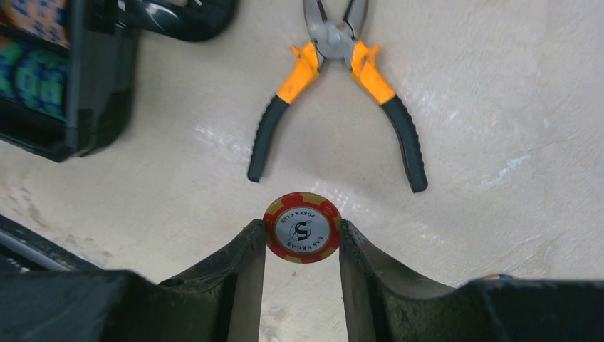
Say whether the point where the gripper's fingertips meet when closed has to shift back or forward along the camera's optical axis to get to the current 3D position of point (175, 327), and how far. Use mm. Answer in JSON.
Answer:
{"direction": "back", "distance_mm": 100}

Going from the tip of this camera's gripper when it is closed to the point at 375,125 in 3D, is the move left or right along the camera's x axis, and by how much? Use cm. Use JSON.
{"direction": "right", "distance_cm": 4.4}

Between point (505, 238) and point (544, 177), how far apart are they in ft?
0.146

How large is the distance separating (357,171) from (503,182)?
0.090m

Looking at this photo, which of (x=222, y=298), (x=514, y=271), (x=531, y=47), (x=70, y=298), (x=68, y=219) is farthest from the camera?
(x=68, y=219)

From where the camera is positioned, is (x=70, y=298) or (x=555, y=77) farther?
(x=555, y=77)

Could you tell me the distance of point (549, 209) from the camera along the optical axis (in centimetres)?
18.8

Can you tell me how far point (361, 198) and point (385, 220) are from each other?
0.023 m

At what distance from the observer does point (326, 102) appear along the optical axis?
0.196m

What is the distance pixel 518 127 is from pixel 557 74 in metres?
0.033

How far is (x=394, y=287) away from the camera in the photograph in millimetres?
67

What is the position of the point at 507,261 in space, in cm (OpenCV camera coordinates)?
(13.2, 5.7, 20.3)

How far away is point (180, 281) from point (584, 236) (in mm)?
233

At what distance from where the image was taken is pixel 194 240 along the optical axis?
24.5cm

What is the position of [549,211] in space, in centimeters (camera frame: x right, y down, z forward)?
(14.9, 2.2, 18.9)

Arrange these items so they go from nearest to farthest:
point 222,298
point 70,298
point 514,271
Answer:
point 70,298 < point 222,298 < point 514,271

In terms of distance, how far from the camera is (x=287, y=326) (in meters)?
0.252

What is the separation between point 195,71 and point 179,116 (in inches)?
1.32

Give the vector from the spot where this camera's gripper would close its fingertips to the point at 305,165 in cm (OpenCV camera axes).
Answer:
(0.0, -3.3, 6.2)

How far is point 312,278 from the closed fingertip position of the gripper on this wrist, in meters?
0.101

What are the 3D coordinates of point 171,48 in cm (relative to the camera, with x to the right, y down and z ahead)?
(-9.1, -8.4, 20.4)

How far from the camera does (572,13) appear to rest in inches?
6.28

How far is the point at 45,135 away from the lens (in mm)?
191

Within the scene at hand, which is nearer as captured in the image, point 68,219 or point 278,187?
point 278,187

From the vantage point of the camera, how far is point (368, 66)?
170mm

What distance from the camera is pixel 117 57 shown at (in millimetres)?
188
